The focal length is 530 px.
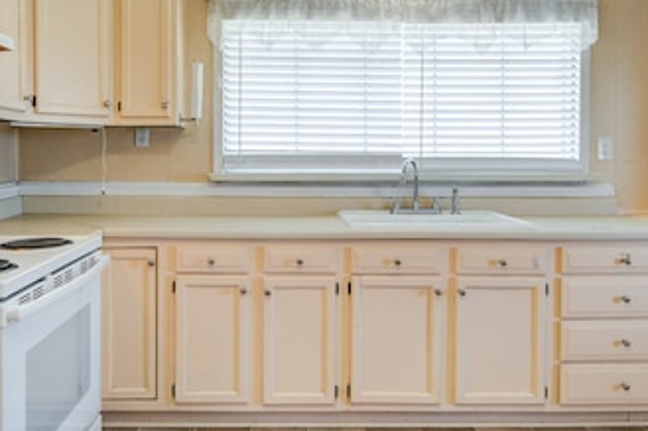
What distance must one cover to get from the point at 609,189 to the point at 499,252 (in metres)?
1.04

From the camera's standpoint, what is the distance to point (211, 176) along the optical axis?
2772 millimetres

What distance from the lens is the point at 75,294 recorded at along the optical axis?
173cm

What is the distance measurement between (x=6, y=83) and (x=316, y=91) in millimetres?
1495

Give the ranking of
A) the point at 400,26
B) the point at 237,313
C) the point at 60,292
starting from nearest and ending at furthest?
the point at 60,292
the point at 237,313
the point at 400,26

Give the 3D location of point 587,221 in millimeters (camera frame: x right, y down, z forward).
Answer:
(1275, 10, 2742)

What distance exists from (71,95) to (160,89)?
16.0 inches

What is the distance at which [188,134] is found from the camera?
276 cm

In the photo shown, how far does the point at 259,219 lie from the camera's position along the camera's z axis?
2.63m

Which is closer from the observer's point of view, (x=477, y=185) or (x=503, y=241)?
(x=503, y=241)

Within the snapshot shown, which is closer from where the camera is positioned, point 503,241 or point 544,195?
point 503,241

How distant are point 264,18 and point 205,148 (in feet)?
2.50

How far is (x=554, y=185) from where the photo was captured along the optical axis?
299cm

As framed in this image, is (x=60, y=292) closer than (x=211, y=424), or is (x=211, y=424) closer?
(x=60, y=292)

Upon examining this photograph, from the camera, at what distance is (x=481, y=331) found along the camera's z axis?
246cm

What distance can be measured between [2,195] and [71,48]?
2.76 feet

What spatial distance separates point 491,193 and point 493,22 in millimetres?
923

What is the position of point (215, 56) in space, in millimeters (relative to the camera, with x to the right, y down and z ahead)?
(-587, -861, 2722)

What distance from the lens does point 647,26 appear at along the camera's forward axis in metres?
2.97

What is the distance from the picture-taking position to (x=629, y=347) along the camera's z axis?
8.35 feet

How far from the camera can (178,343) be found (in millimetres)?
2334

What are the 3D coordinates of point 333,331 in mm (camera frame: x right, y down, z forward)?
(30, 494, 2395)

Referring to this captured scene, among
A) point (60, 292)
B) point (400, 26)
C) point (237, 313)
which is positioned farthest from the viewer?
point (400, 26)
